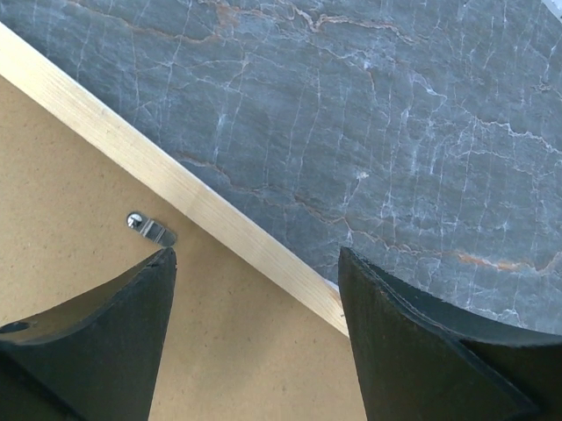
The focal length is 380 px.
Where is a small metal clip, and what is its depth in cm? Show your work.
Pixel: (145, 225)
Edges: (127, 215), (174, 243)
Apparent size = sqrt((174 - 127)^2 + (243 - 215)^2) = 55 px
Real size ≈ 2.3 cm
Distance from the camera = focal length * real size / apparent size = 380 * 2.3 / 55 = 15.9 cm
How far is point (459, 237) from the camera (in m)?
0.227
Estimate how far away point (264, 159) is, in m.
0.187
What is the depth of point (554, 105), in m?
0.245
